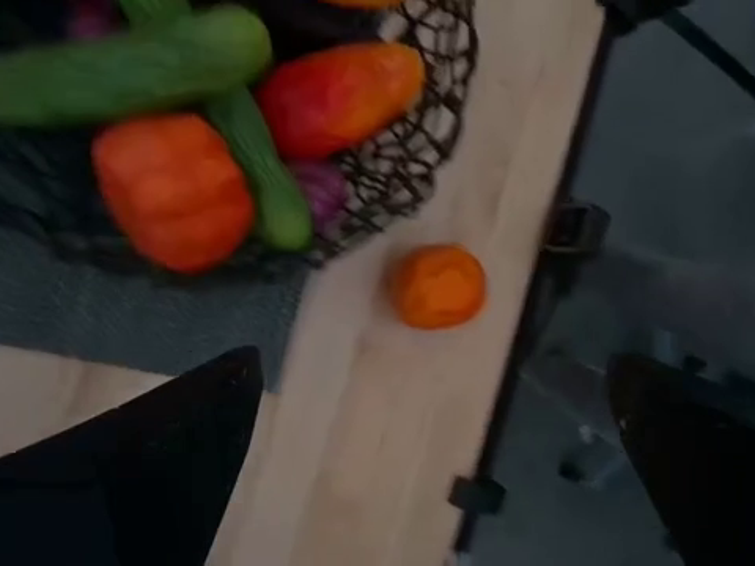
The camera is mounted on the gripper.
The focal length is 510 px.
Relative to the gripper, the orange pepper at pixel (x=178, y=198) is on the left.
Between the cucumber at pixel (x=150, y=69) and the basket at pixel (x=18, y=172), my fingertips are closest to the cucumber.
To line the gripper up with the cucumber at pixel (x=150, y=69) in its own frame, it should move 4.7 inches left and 2.7 inches up.
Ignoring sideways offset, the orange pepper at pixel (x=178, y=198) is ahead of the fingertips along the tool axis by 4.8 inches.
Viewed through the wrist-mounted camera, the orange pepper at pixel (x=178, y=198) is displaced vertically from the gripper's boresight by 0.7 inches up.
